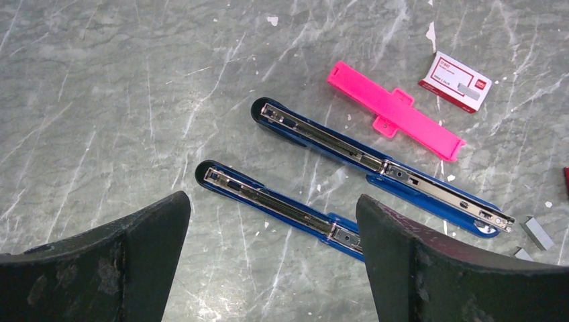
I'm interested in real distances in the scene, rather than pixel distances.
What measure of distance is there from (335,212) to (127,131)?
0.773ft

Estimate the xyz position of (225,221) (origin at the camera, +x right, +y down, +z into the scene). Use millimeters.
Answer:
(-61, 61, 302)

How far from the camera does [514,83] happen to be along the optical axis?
32.2 centimetres

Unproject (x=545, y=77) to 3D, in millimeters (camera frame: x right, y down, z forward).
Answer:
(295, -96, 323)

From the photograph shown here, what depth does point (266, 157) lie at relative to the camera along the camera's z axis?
1.008 ft

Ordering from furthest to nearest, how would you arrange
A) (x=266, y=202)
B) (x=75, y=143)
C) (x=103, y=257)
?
(x=75, y=143) > (x=266, y=202) > (x=103, y=257)

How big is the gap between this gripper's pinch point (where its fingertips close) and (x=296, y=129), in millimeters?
146

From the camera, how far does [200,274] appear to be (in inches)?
11.71

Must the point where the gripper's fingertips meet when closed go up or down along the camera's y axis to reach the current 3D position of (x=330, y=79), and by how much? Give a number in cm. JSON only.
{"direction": "up", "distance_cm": 10.2}

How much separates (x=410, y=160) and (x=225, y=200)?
0.665ft

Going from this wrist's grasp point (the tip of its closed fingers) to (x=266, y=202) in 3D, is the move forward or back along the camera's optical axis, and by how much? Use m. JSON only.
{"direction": "forward", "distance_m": 0.132}

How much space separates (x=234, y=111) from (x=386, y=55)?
0.18 meters

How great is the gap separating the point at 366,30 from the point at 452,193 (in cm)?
19.6

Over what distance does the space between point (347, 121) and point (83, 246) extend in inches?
10.79

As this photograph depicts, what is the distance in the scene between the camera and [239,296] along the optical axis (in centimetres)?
29.7

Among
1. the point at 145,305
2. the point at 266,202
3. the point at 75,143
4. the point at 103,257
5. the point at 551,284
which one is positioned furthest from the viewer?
the point at 75,143

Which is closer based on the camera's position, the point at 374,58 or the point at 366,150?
the point at 366,150

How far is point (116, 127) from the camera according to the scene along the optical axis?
12.00 inches

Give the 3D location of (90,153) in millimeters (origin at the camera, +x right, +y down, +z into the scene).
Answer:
(-203, -9, 302)

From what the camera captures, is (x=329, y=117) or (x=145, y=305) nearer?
(x=145, y=305)

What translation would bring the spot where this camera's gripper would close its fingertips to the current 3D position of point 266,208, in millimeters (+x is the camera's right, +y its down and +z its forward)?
(-11, 27, 133)

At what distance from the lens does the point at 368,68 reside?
0.32 m

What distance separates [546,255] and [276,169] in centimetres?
30.7

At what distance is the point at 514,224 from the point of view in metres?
0.31

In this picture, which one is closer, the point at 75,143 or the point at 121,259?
the point at 121,259

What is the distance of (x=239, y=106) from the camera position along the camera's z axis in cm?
31.0

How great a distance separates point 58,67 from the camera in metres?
0.31
